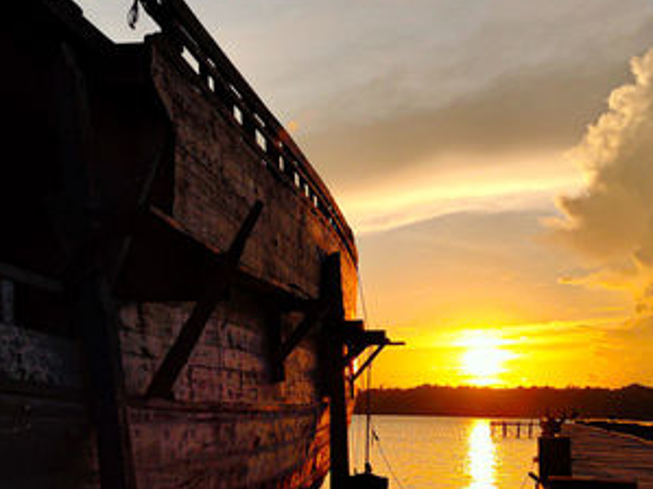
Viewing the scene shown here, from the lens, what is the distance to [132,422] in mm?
6704

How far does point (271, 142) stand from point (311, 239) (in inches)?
134

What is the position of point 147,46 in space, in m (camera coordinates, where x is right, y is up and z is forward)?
(-1.69, 1.87, 7.79)

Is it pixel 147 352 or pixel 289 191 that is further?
pixel 289 191

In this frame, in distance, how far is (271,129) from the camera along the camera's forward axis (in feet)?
40.8

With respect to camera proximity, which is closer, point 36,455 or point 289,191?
point 36,455

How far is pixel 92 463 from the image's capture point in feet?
20.5

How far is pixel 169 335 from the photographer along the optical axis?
25.9 ft

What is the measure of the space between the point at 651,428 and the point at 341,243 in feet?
86.7

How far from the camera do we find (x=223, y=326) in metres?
9.45

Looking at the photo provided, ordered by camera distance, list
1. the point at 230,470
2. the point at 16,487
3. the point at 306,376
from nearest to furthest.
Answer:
1. the point at 16,487
2. the point at 230,470
3. the point at 306,376

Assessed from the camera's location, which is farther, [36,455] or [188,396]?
[188,396]

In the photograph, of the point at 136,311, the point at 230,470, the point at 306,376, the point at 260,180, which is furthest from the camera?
the point at 306,376

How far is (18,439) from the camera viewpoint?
5383mm

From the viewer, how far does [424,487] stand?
6583cm

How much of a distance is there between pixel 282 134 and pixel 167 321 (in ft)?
19.0

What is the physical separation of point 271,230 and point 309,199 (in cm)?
344

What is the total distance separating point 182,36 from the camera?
9110mm

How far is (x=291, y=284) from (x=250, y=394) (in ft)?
11.0

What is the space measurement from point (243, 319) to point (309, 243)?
5.06 m

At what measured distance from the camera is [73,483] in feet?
19.6

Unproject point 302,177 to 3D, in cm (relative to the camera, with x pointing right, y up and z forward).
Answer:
(-44, 124, 1506)

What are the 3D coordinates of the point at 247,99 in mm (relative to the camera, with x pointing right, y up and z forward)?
(-1083, 2021, 11324)
